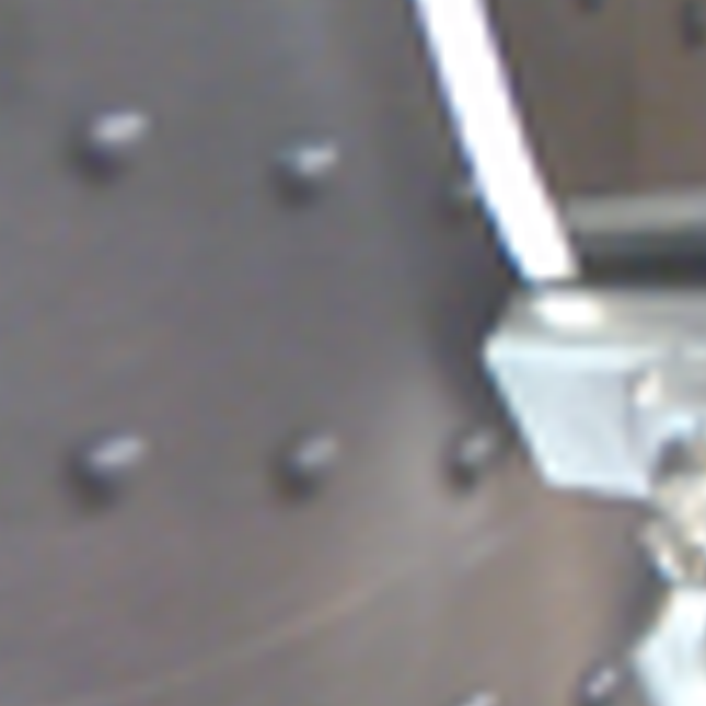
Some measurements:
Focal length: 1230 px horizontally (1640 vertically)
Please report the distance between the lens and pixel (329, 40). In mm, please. Around 136 millimeters.
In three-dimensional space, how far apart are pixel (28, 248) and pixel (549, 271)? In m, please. Around 0.060 meters.
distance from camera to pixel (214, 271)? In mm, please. Around 126 millimeters.
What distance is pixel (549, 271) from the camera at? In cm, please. Around 14.2 centimeters.
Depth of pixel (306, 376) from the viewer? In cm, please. Around 13.3 centimeters.
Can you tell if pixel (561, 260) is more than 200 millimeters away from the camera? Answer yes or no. No.
